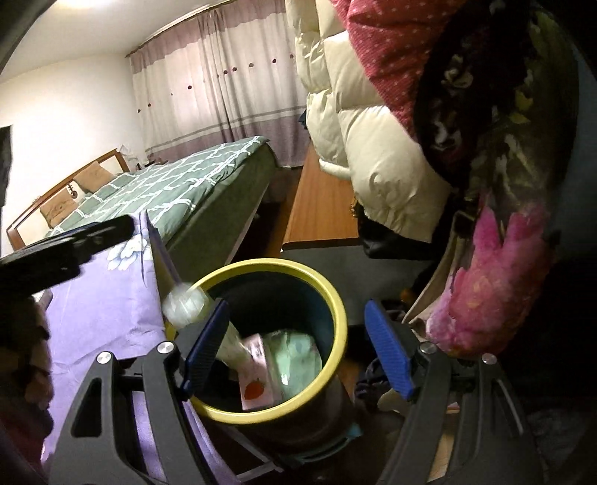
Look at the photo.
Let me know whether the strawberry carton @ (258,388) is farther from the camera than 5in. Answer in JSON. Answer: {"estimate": true}
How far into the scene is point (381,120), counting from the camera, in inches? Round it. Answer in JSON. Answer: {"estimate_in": 7}
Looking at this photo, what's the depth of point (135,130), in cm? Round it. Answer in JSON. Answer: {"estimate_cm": 248}
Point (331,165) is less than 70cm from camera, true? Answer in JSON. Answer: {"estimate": true}
